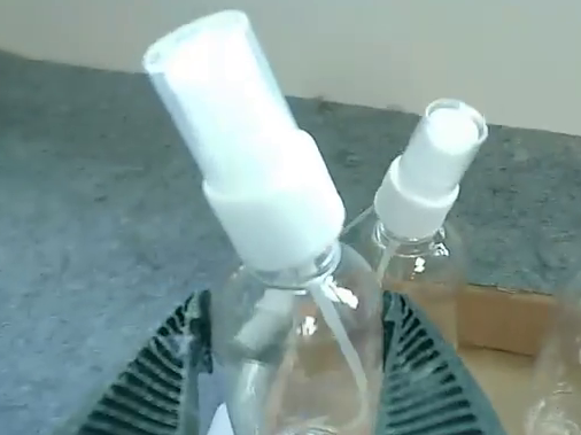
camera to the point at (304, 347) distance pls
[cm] 11.3
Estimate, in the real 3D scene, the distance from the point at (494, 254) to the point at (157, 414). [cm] 23.5
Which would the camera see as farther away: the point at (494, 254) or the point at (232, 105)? point at (494, 254)
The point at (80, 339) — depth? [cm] 28.1
